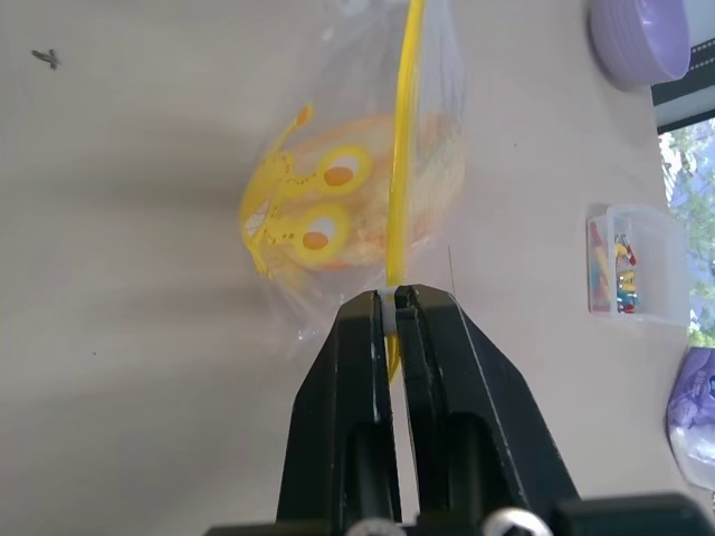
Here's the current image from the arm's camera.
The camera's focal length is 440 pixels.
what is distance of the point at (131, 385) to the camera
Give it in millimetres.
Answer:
159 mm
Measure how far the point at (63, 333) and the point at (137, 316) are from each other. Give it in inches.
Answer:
0.9 in
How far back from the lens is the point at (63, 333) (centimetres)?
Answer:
14.9 cm
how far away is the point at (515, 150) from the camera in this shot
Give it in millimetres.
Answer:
313 mm
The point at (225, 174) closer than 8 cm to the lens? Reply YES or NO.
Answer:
NO
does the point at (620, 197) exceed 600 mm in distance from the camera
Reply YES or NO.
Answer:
NO
